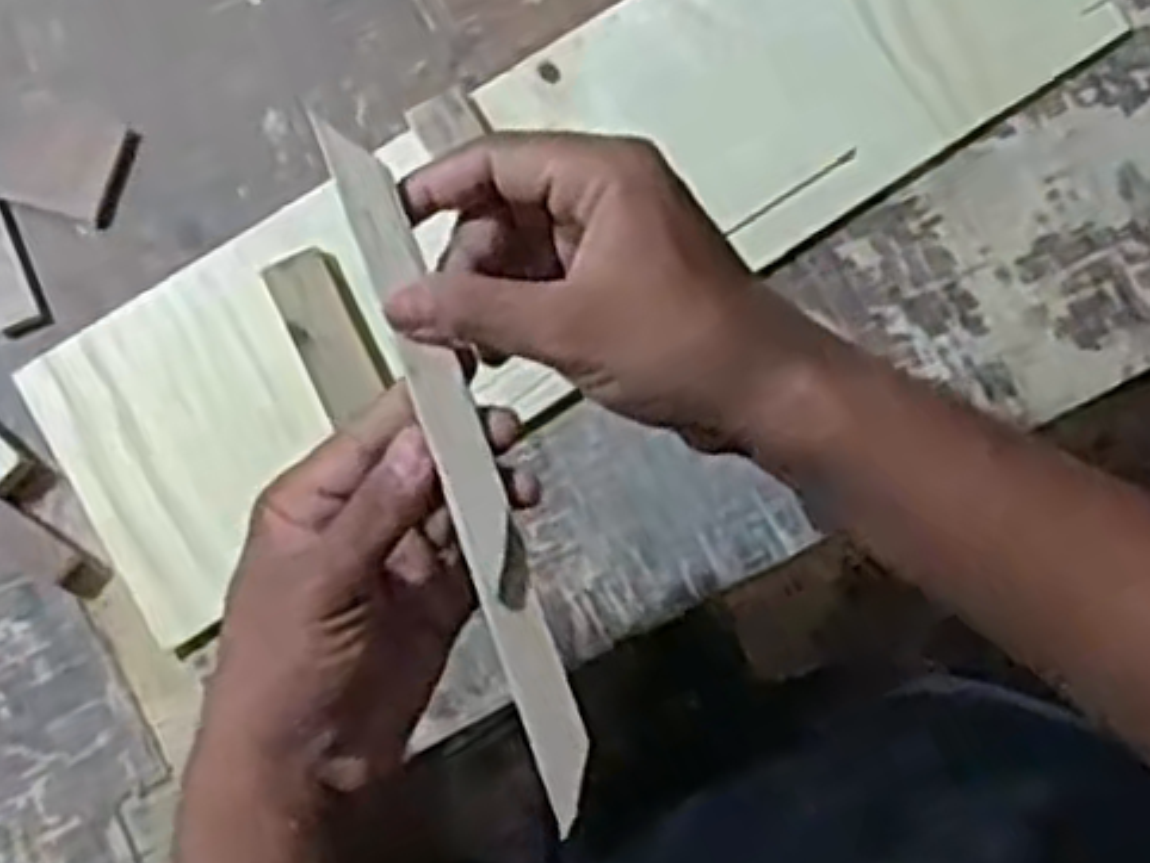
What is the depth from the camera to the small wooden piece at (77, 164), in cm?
68.5
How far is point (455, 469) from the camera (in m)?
0.46
